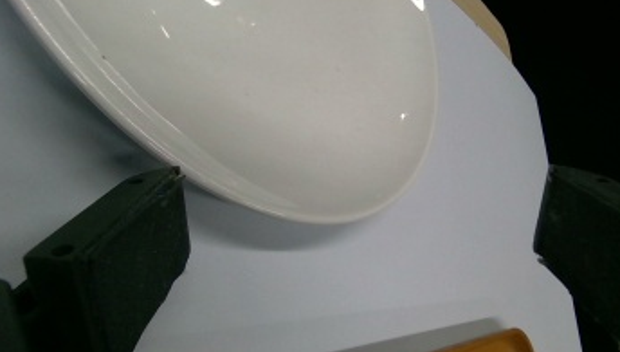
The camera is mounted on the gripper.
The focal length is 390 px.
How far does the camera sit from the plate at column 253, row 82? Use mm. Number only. 143
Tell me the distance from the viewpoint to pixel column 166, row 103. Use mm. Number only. 118
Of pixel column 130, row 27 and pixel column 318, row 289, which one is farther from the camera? pixel column 318, row 289
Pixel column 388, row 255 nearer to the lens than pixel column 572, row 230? no
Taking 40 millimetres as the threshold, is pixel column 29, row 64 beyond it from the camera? yes
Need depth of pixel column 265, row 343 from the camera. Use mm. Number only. 125
